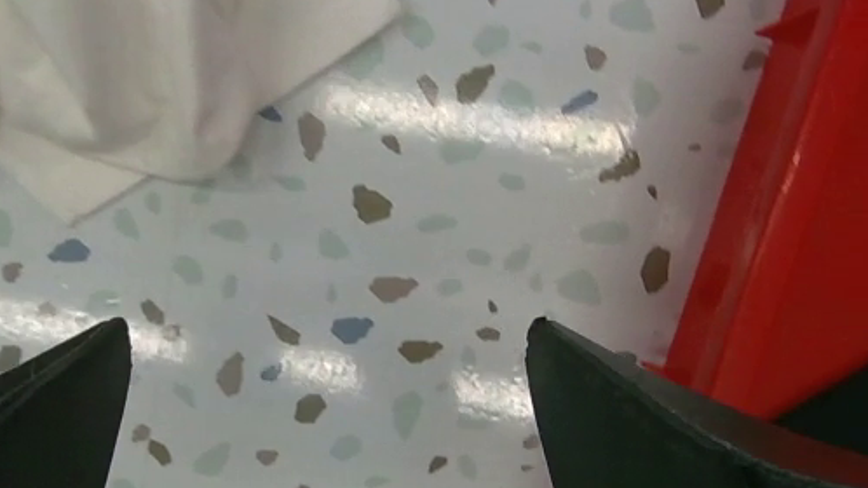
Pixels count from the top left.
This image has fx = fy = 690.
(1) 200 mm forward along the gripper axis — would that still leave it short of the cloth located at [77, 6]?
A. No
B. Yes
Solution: A
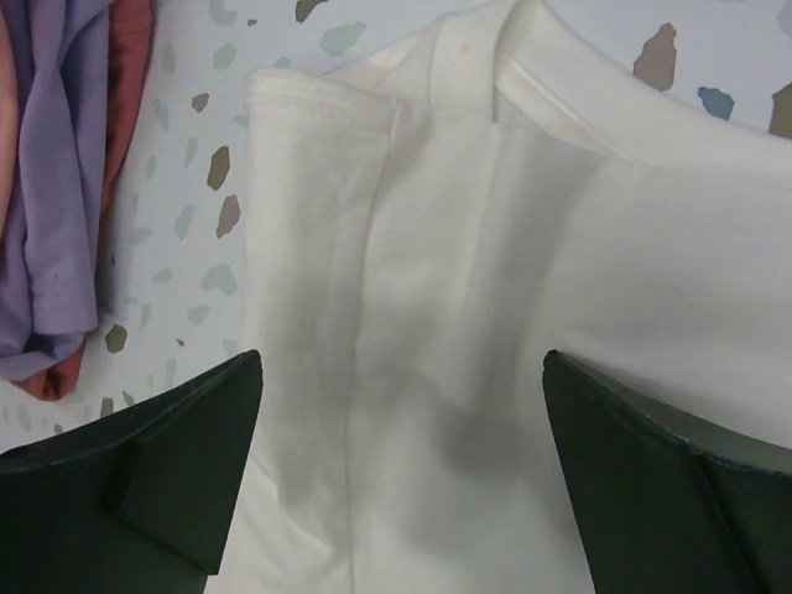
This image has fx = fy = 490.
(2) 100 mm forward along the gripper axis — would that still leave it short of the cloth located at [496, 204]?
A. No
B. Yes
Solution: A
